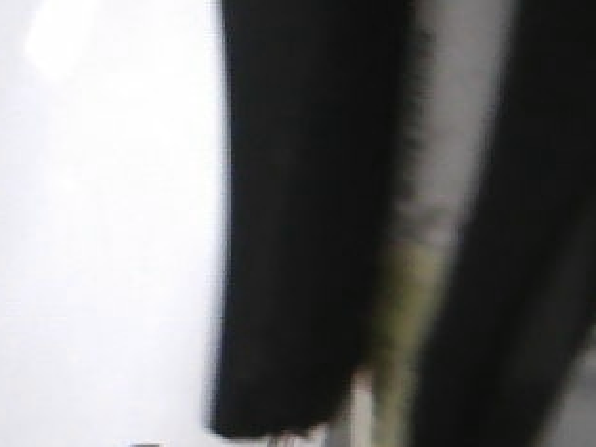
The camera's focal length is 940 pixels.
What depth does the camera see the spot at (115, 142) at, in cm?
31.0cm

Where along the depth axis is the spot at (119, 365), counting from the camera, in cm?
28.6cm

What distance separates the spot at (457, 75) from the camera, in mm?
76mm

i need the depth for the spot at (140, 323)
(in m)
0.295m

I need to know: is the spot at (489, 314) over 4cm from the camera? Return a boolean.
true

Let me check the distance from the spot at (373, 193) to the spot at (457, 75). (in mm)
13mm

